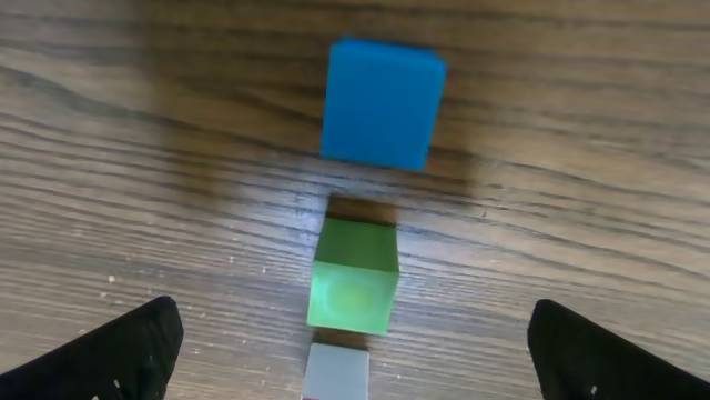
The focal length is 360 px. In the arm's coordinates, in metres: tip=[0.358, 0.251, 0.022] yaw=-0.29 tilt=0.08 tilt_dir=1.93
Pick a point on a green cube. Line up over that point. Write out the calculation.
Green cube: at (356, 262)
Spot straight below the gripper: (356, 291)
Offset right in the picture ≈ 0.001 m
Offset up in the picture ≈ 0.009 m
Picture right, in the arm's axes = (cos(yaw), sin(yaw)) = (cos(-0.29), sin(-0.29)) = (0.958, -0.286)
Picture up, in the arm's axes = (-sin(yaw), cos(yaw)) = (0.286, 0.958)
Move = offset right · picture right + offset up · picture up = 0.001 · (0.958, -0.286) + 0.009 · (0.286, 0.958) = (0.004, 0.008) m
Target = tip + move = (0.358, 0.251) + (0.004, 0.008) = (0.362, 0.259) m
Distance to move = √(0.004² + 0.008²) = 0.009 m
Lined up to begin with (within 0.02 m)? 0.009 < 0.02, so yes
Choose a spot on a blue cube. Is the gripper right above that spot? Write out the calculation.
Blue cube: at (385, 77)
Spot straight below the gripper: (356, 291)
Offset right in the picture ≈ 0.006 m
Offset up in the picture ≈ 0.061 m
Picture right, in the arm's axes = (cos(yaw), sin(yaw)) = (cos(-0.29), sin(-0.29)) = (0.958, -0.286)
Picture up, in the arm's axes = (-sin(yaw), cos(yaw)) = (0.286, 0.958)
Move = offset right · picture right + offset up · picture up = 0.006 · (0.958, -0.286) + 0.061 · (0.286, 0.958) = (0.023, 0.057) m
Target = tip + move = (0.358, 0.251) + (0.023, 0.057) = (0.381, 0.308) m
Distance to move = √(0.023² + 0.057²) = 0.061 m
Lined up (within 0.02 m)? 0.061 ≥ 0.02, so no
